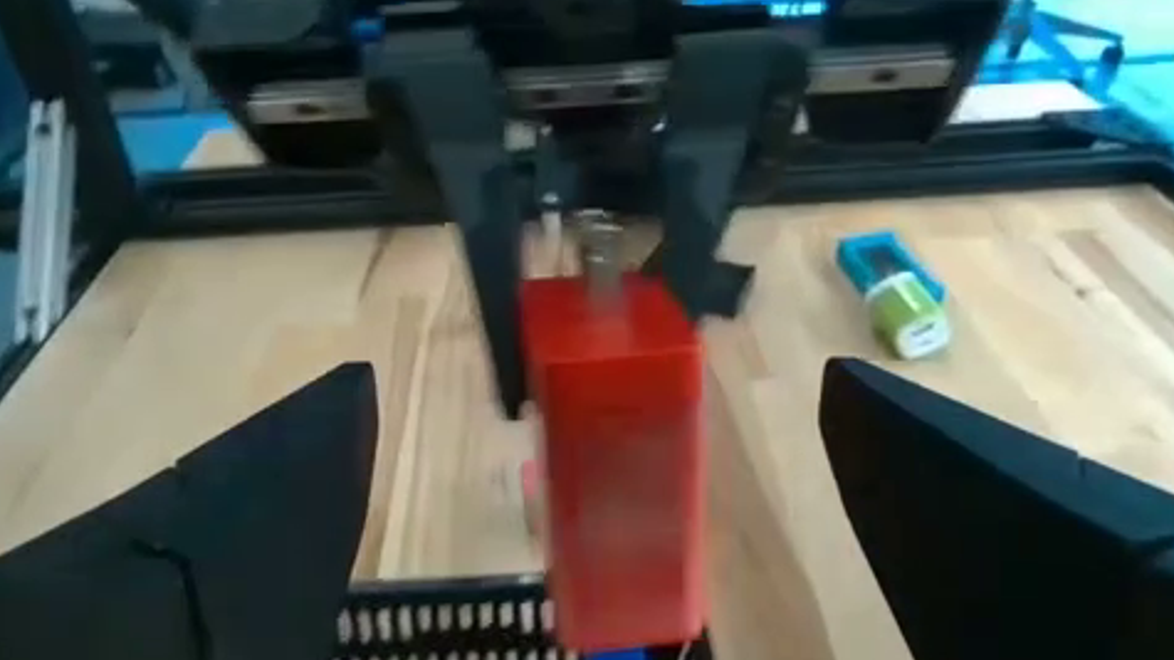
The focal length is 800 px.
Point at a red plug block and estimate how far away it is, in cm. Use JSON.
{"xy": [609, 352], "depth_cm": 12.4}
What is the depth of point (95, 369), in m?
0.45
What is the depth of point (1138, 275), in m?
0.46
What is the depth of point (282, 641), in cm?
7.5
